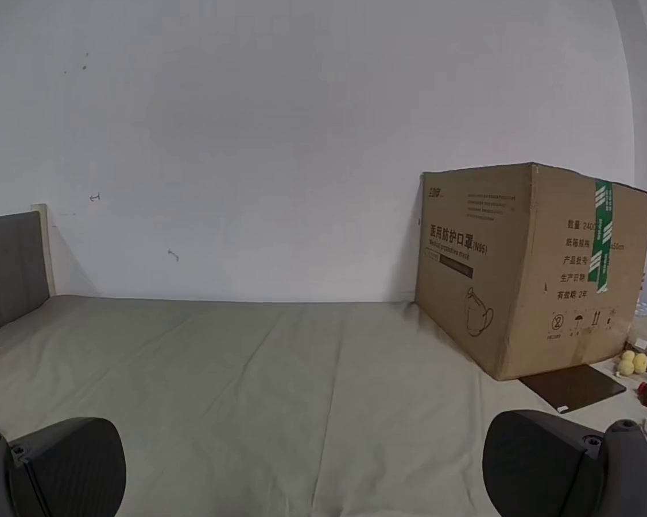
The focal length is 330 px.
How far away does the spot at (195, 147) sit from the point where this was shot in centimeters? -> 106.6 centimeters
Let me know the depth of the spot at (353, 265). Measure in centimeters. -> 121.6 centimeters
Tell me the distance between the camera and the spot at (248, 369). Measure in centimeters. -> 70.6 centimeters
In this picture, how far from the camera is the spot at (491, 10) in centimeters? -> 103.2 centimeters
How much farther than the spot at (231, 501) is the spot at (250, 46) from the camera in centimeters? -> 65.6 centimeters
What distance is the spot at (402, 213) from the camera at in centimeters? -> 119.6 centimeters
